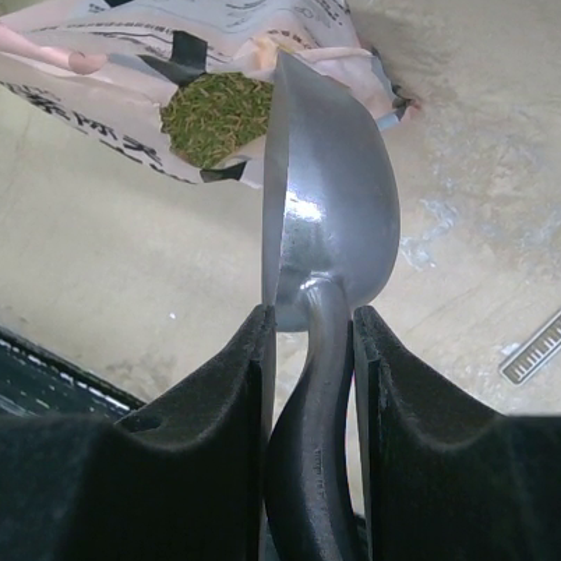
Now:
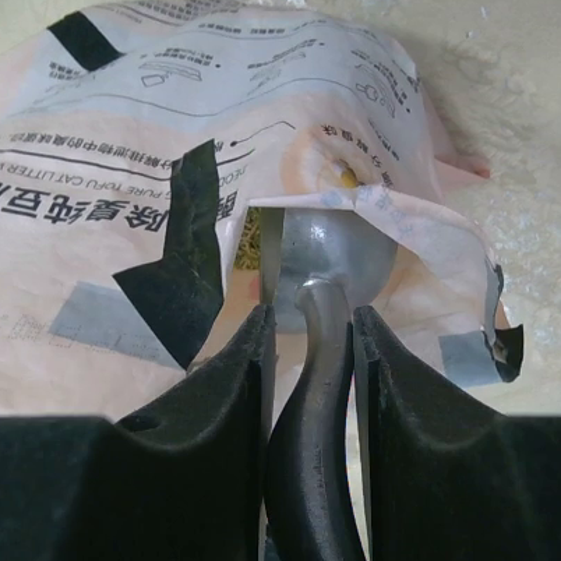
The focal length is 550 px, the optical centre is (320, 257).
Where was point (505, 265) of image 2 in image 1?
[447, 170]
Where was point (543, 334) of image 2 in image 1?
[489, 227]
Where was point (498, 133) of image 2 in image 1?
[423, 61]
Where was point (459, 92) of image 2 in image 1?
[389, 35]
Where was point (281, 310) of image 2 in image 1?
moved
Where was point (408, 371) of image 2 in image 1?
on the gripper
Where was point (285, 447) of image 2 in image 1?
on the gripper
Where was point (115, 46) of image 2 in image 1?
out of view
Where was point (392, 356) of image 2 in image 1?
on the gripper
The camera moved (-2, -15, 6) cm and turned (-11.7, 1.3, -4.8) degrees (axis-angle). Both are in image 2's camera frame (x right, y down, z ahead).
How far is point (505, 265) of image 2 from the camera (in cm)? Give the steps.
In image 1: (447, 170)
Lens distortion: small
Without the rotation = (447, 170) rotated by (11.7, -1.3, 4.8) degrees = (452, 62)
Disparity in y = 62 - 265 = -203 px
Pixels from centre = 62 - 257 = -195 px
Depth = (focal length * move down - pixels from centre * move ahead) / disparity = (550 * (-15) - (-195) * 6) / (-203) = (-8250 - (-1170)) / (-203) = -7080 / (-203) = 34.9 cm
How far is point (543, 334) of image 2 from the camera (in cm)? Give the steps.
In image 1: (489, 227)
Lens distortion: small
Without the rotation = (489, 227) rotated by (11.7, -1.3, 4.8) degrees = (487, 127)
Disparity in y = 127 - 334 = -207 px
Pixels from centre = 127 - 257 = -130 px
Depth = (focal length * move down - pixels from centre * move ahead) / disparity = (550 * (-15) - (-130) * 6) / (-207) = (-8250 - (-780)) / (-207) = -7470 / (-207) = 36.1 cm
